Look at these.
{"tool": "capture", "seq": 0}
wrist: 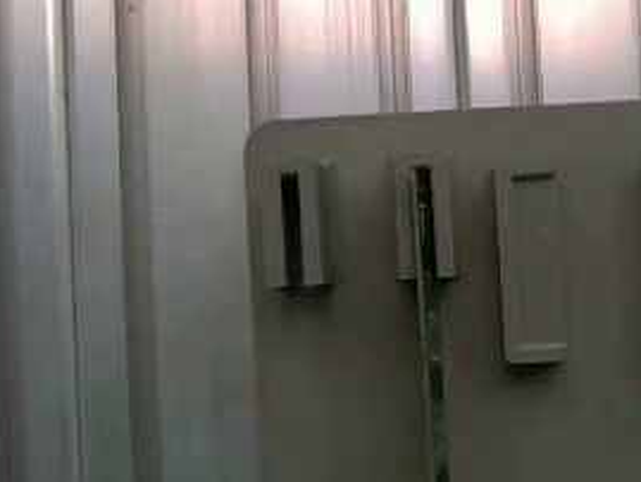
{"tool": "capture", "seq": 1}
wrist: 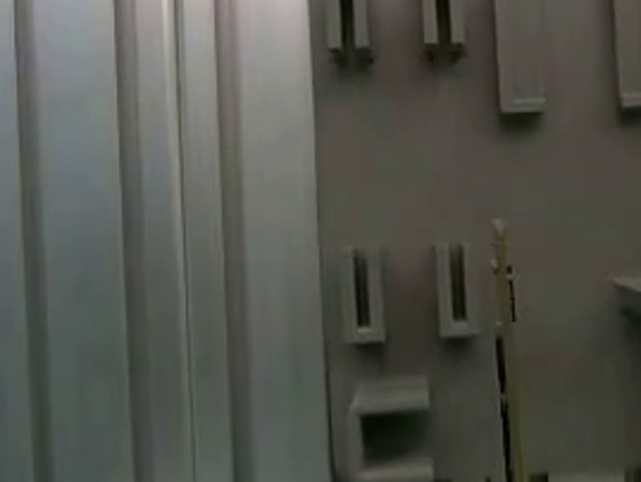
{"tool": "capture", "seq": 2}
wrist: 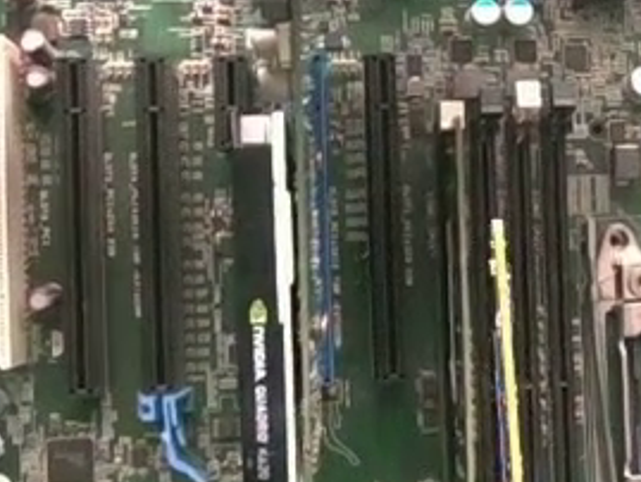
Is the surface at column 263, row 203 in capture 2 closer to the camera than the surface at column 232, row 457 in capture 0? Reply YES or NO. YES
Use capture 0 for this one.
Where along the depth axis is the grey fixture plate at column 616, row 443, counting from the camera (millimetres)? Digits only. 268
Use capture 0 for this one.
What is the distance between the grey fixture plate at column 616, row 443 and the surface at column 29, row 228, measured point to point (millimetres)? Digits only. 186
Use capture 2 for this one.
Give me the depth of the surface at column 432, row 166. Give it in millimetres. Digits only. 268
